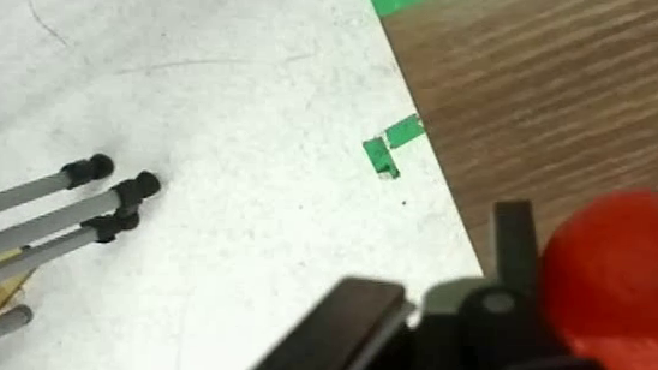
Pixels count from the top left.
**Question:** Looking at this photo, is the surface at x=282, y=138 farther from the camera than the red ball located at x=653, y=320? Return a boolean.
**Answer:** true

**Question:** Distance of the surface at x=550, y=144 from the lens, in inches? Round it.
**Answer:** 8 inches

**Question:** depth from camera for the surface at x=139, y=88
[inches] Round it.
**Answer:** 39 inches

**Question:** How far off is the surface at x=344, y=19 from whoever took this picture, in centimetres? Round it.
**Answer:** 90 centimetres

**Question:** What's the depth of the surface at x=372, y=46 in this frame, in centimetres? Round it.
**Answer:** 90 centimetres

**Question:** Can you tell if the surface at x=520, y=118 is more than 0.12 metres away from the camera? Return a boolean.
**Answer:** true

